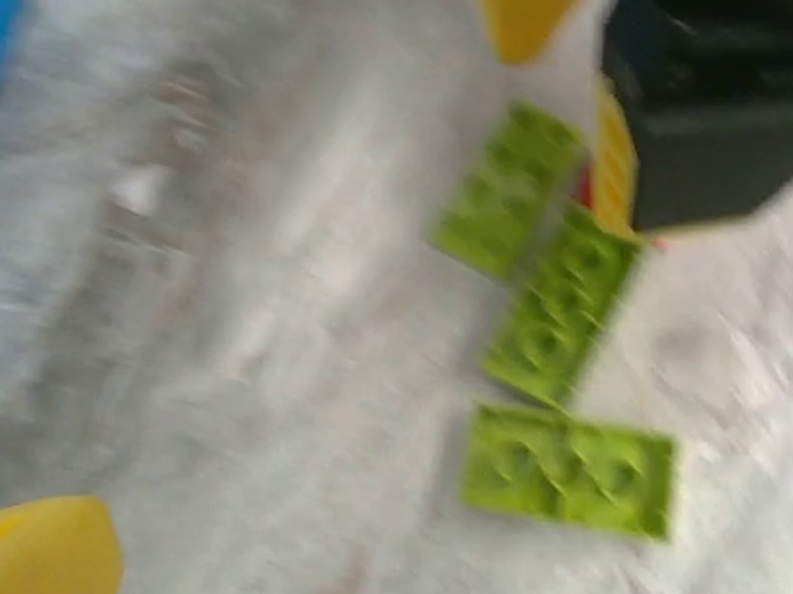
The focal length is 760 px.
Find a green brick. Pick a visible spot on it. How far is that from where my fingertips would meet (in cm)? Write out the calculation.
Where the fingertips would meet: pixel (490, 542), depth ≈ 9.3 cm
Green brick: pixel (537, 463), depth ≈ 23.3 cm
Ahead = object depth - fingertip depth = 23.3 - 9.3 = 14.0 cm
Right of the fingertips ≈ 1.6 cm
Down from the fingertips ≈ 2.8 cm
Distance = sqrt(ahead^2 + right^2 + down^2) = sqrt(14.0^2 + 1.6^2 + 2.8^2) = 14.4 cm
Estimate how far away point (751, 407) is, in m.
0.25
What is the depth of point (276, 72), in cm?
30.7
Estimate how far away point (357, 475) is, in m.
0.26
